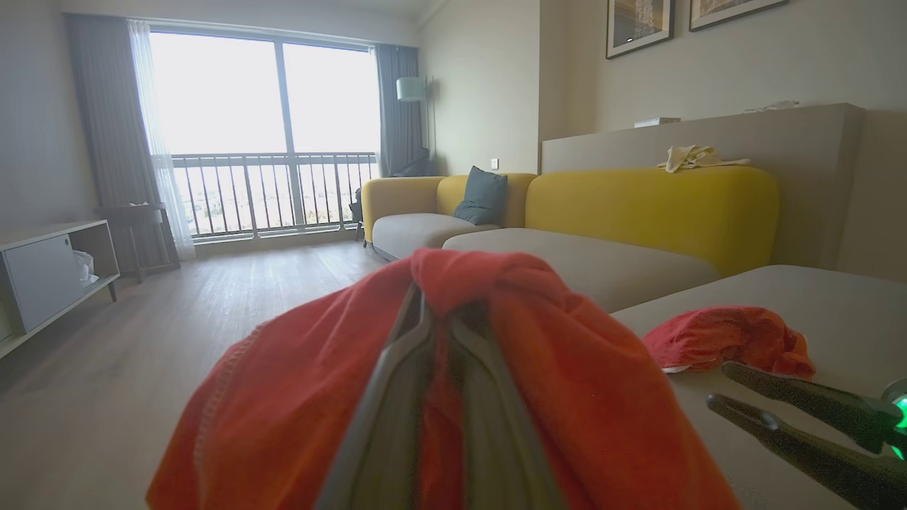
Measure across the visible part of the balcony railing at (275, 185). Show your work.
Actual span: about 76.8 cm
Edges: (275, 153), (276, 231)
Span in the image = sqrt((276 - 275)^2 + (231 - 153)^2) = 78 px
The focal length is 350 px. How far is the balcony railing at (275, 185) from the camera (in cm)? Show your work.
Distance from the camera = focal length * actual span / span in the image = 350 * 76.8 / 78 = 344.6 cm
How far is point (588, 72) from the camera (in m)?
2.276
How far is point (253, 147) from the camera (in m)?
3.274
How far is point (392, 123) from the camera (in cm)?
371.0
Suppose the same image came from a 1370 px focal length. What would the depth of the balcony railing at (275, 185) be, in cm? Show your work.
Distance from the camera = focal length * actual span / span in the image = 1370 * 76.8 / 78 = 1348.9 cm
